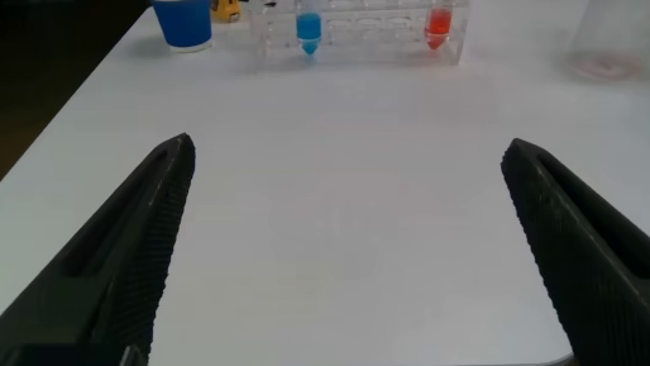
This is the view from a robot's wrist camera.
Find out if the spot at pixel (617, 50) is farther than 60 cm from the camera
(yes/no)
No.
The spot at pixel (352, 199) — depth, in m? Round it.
0.31 m.
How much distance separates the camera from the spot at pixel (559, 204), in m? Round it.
0.09 m.
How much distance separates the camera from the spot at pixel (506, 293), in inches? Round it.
10 in.
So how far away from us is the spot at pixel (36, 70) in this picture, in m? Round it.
2.07 m.
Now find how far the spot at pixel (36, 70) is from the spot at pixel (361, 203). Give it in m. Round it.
2.43 m.
